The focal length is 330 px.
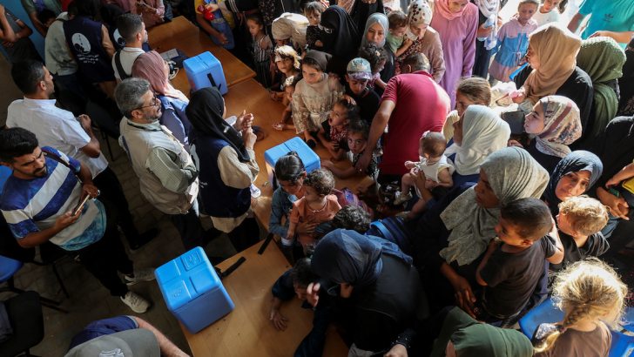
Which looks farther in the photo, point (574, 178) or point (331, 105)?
point (331, 105)

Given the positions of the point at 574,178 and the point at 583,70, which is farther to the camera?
the point at 583,70

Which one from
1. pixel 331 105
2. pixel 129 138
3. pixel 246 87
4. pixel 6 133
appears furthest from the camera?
pixel 246 87

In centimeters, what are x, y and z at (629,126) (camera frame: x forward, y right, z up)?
(236, 223, 37)

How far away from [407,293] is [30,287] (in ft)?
12.6

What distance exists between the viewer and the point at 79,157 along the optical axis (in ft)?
9.61

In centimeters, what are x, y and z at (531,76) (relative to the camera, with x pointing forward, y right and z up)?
(290, 188, 90)

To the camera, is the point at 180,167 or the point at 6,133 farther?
the point at 180,167

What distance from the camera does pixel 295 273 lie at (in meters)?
2.00

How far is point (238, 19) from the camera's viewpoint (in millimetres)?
4770

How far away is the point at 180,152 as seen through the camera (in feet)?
8.75

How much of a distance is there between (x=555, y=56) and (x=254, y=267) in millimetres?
2869

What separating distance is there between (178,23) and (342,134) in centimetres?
374

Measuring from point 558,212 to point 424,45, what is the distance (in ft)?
6.87

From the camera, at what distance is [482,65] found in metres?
4.11

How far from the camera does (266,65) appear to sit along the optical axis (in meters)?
4.30

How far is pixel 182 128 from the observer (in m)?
3.12

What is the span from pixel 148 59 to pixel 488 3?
353 cm

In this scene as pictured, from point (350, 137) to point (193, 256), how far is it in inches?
60.0

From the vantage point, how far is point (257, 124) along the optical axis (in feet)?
11.5

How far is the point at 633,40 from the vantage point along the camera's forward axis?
9.35ft

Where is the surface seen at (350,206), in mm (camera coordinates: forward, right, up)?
(2121, 216, -182)

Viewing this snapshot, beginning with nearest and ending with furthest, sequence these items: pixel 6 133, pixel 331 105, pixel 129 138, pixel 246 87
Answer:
pixel 6 133, pixel 129 138, pixel 331 105, pixel 246 87
